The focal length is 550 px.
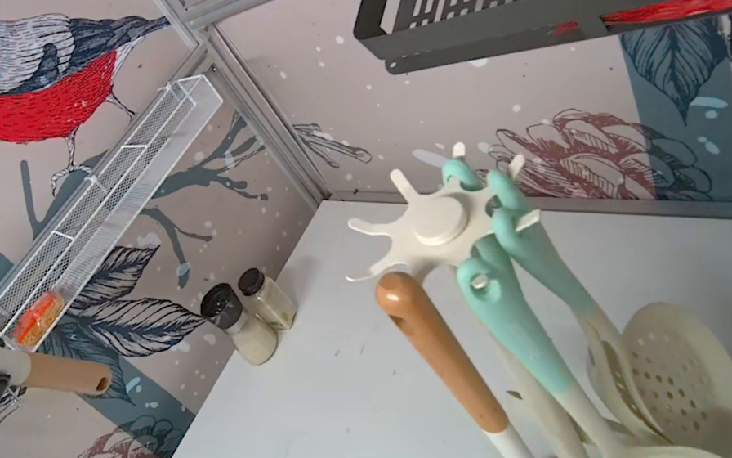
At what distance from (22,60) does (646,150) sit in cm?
80.8

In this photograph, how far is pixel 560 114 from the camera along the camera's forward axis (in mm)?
772

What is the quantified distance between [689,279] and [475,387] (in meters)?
0.46

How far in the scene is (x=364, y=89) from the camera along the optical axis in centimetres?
87.4

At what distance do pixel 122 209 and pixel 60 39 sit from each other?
257mm

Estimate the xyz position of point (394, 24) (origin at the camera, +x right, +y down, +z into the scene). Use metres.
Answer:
(0.024, -0.205, 0.614)

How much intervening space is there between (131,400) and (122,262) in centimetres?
21.4

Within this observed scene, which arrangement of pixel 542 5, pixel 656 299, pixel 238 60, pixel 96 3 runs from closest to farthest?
pixel 542 5
pixel 656 299
pixel 96 3
pixel 238 60

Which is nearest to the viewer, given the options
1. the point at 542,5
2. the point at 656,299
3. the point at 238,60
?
the point at 542,5

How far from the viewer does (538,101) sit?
771mm

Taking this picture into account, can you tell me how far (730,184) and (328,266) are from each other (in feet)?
1.69

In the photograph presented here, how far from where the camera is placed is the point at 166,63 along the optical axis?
84.8 centimetres

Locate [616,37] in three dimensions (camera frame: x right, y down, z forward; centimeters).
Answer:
(25.2, -19.2, 67.4)

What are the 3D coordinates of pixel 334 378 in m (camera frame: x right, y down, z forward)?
(-0.052, 0.196, 0.803)

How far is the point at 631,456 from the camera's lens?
42.3 centimetres

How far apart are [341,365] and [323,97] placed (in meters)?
0.40

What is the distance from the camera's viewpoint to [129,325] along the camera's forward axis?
2.733 ft

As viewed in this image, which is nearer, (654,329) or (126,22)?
(654,329)

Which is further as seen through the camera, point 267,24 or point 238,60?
point 238,60

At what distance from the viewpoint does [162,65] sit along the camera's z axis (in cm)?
84.2

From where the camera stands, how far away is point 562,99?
0.76 meters

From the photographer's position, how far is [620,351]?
0.42 metres

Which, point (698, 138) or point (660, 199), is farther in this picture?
point (660, 199)
